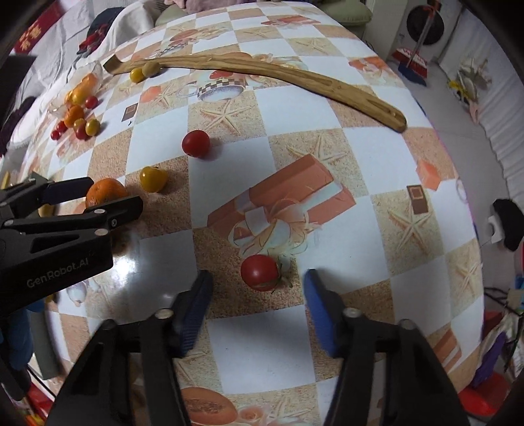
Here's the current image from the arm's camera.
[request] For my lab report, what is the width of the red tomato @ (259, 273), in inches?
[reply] Roughly 0.9 in.
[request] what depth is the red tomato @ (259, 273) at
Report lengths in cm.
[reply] About 10.9 cm from the camera.
